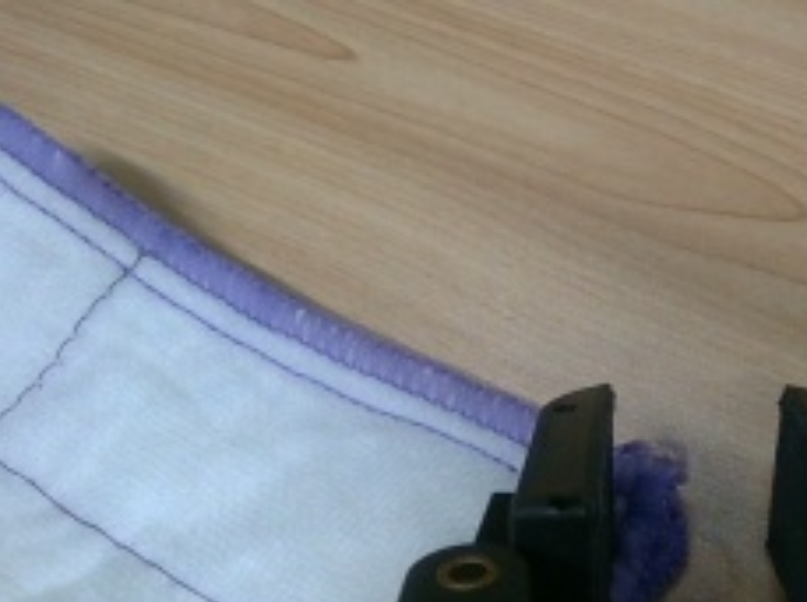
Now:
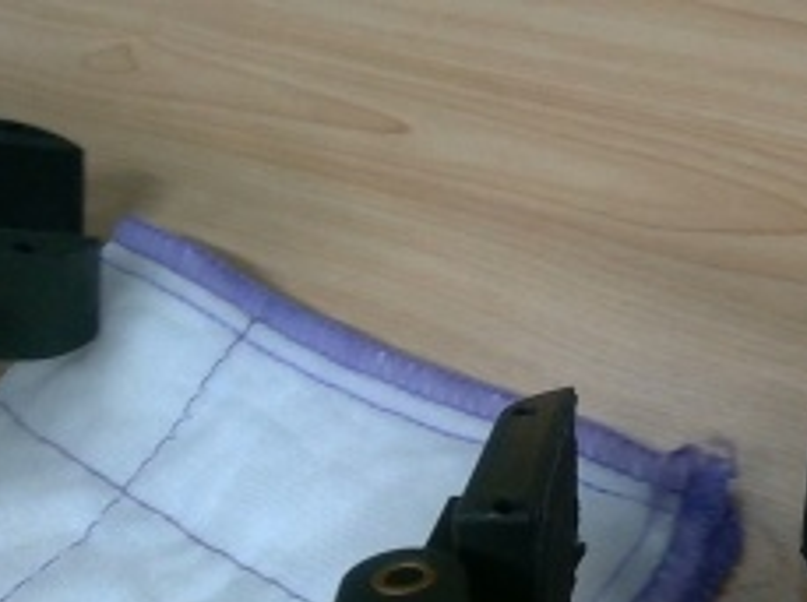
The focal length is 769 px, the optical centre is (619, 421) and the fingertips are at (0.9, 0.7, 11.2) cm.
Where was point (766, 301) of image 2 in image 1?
[737, 291]
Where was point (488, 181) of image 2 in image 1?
[441, 126]
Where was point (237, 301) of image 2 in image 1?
[123, 227]
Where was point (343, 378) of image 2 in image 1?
[253, 335]
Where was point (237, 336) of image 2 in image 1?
[123, 271]
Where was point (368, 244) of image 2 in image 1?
[298, 182]
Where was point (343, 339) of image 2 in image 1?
[255, 289]
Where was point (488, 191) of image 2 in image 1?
[440, 138]
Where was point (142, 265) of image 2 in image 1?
[0, 163]
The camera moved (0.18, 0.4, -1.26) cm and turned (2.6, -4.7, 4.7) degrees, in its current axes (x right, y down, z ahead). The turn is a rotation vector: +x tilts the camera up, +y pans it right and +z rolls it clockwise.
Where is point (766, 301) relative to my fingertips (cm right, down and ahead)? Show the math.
In image 1: (737, 291)
Lens distortion: small
With the camera's turn undone = (737, 291) rotated by (-2.6, 4.7, -4.7) degrees = (792, 313)
Shift in x = 792 − 766 = 26 px
Pixels from centre = 792 − 619 = 173 px
Depth = (focal length × move right − pixels from centre × move ahead) ÷ shift = (769 × 0.18 − 173 × (-1.26)) ÷ 26 = (138.42 − (-217.98)) ÷ 26 = 356.4 ÷ 26 = 13.7 cm
Right of the camera = (x − centre x) × depth ÷ focal length = (766 − 619) × 13.7 ÷ 769 = 2.6 cm
Down from the camera = (y − centre y) × depth ÷ focal length = (301 − 421) × 13.7 ÷ 769 = -2.1 cm
Offset = (right, down, depth) − fingertips = (2.6, -2.1, 13.7) − (0.9, 0.7, 11.2) = (1.7, -2.8, 2.5) cm
If I closed now, would that point be between the fingertips? no
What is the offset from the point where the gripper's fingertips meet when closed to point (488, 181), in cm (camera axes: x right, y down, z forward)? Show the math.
In image 1: (441, 126)
Lens distortion: small
With the camera's turn undone = (441, 126) rotated by (-2.6, 4.7, -4.7) degrees = (487, 182)
Shift in x = 487 − 488 = -1 px, too small to triangulate
Depth ≈ 16.5 cm
Right of the camera = (x − centre x) × depth ÷ focal length = (488 − 619) × 16.5 ÷ 769 = -2.8 cm
Down from the camera = (y − centre y) × depth ÷ focal length = (181 − 421) × 16.5 ÷ 769 = -5.1 cm
Offset = (right, down, depth) − fingertips = (-2.8, -5.1, 16.5) − (0.9, 0.7, 11.2) = (-3.7, -5.8, 5.3) cm
If I closed now, would that point be between the fingertips? no
